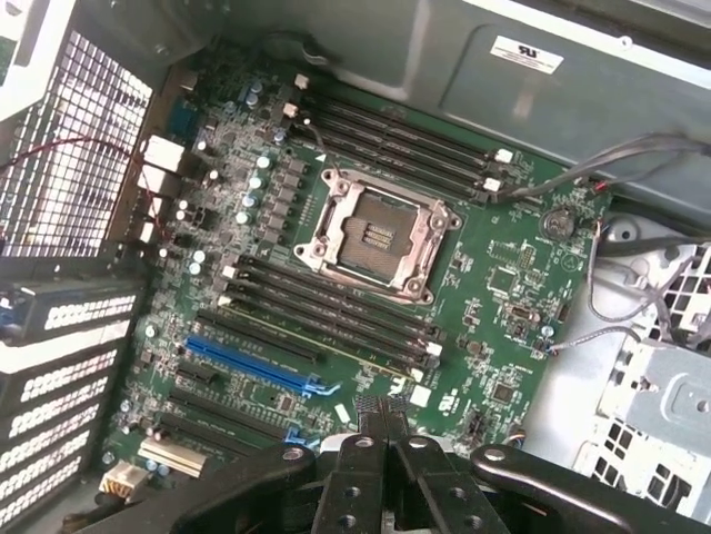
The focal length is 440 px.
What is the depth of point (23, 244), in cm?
21.9
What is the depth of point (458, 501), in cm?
7.9
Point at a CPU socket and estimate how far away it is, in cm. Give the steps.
Location: (379, 234)
Opposite edges: (319, 216), (435, 257)
Apparent size = √((435 - 319)² + (257 - 216)²) = 123 px
Actual size ≈ 8.5 cm
Distance from the camera = focal length × actual size / apparent size = 440 × 8.5 / 123 = 30.4 cm
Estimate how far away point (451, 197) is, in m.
0.307
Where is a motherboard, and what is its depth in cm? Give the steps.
Location: (341, 260)
Opposite edges: (159, 249), (543, 368)
Apparent size = √((543 - 159)² + (368 - 249)²) = 402 px
Actual size ≈ 28.4 cm
Distance from the camera = focal length × actual size / apparent size = 440 × 28.4 / 402 = 31.1 cm
